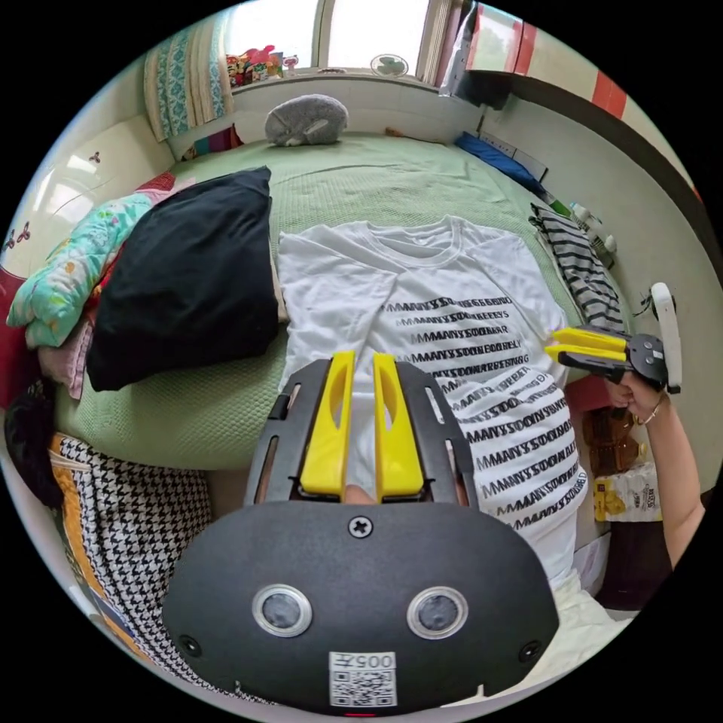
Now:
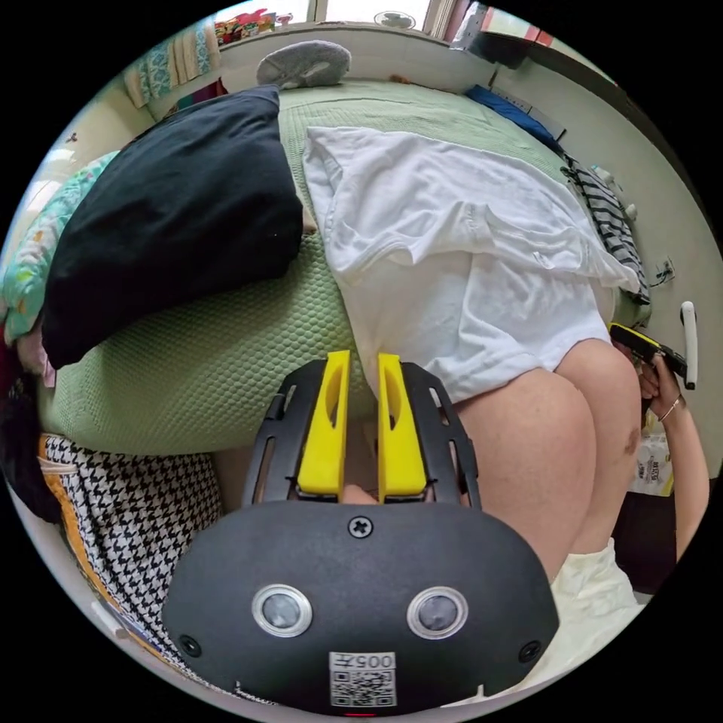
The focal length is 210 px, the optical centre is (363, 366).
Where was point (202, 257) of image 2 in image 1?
[213, 340]
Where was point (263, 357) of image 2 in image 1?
[251, 407]
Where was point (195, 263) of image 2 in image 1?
[208, 343]
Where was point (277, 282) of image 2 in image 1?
[262, 357]
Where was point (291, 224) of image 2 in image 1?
[270, 320]
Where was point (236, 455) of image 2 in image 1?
[230, 482]
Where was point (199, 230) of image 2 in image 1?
[210, 322]
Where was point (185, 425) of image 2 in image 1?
[194, 446]
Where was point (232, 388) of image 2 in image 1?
[229, 425]
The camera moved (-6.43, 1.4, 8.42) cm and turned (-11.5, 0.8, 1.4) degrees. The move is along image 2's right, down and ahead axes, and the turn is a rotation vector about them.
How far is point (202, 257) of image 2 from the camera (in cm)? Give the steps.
Match in image 1: (213, 340)
Lens distortion: too large to triangulate
Depth: about 12.0 cm
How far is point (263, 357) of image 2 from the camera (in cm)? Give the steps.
Match in image 1: (251, 407)
Lens distortion: too large to triangulate
Depth: about 17.1 cm
